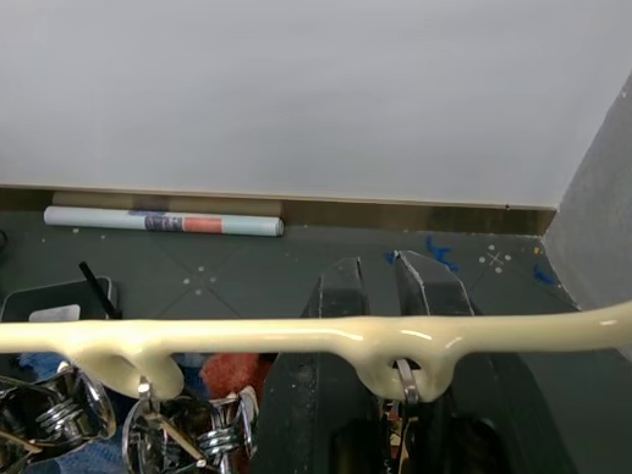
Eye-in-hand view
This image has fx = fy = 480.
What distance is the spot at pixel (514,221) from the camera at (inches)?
40.0 in.
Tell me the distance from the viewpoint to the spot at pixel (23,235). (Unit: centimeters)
105.9 cm.
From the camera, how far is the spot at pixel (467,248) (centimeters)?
101.9 cm.
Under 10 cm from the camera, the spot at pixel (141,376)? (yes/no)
Yes.
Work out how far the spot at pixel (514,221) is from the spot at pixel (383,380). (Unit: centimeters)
104.4 cm.
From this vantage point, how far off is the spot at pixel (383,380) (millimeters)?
63 mm.
